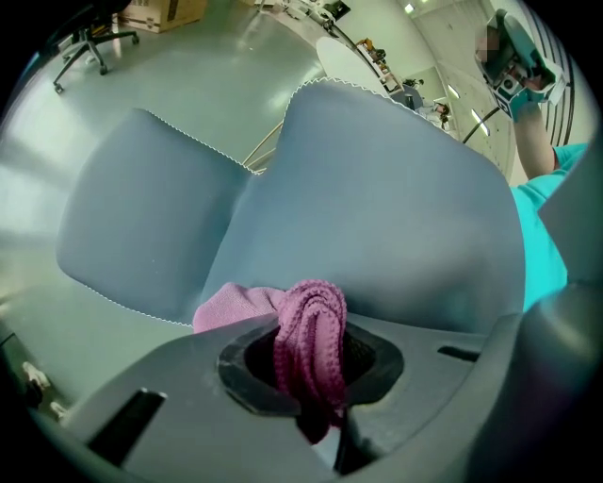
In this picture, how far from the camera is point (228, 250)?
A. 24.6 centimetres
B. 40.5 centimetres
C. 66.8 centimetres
A.
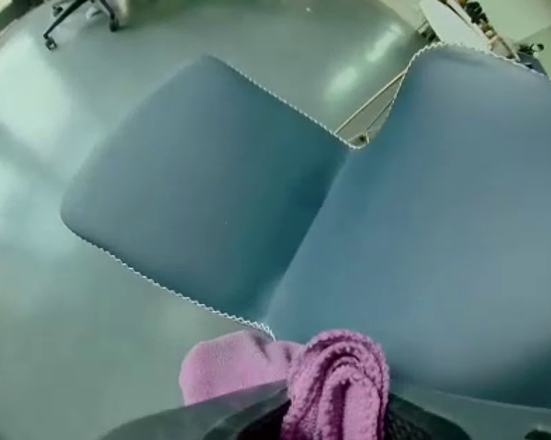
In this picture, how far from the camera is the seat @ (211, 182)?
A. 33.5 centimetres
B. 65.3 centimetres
A.
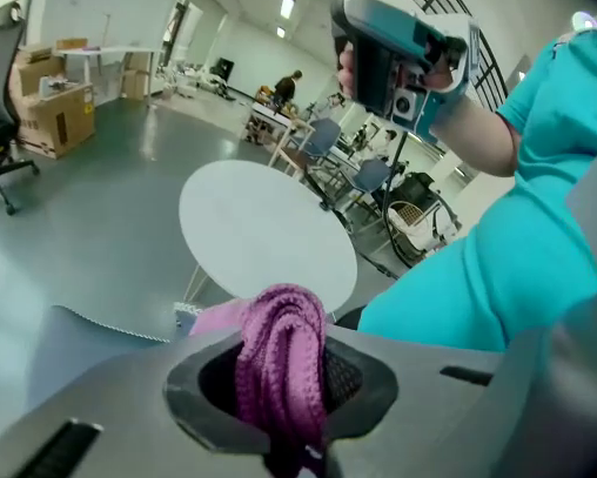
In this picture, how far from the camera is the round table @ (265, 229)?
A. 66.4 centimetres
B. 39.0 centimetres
B.
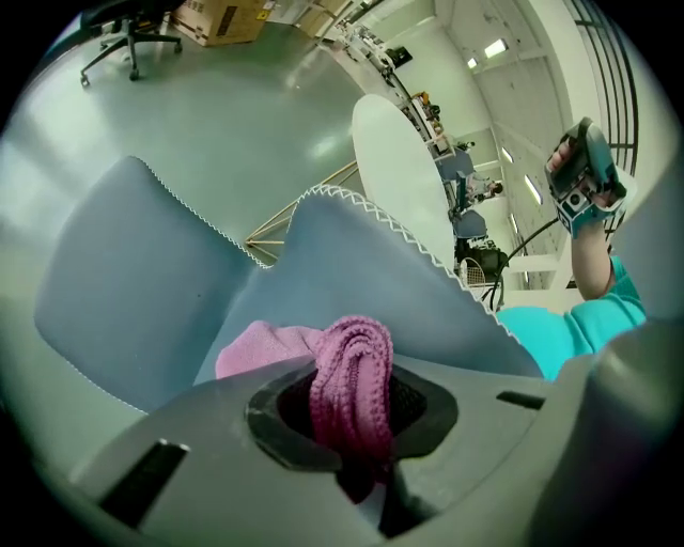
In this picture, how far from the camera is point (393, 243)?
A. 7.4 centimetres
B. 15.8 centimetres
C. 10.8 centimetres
C.
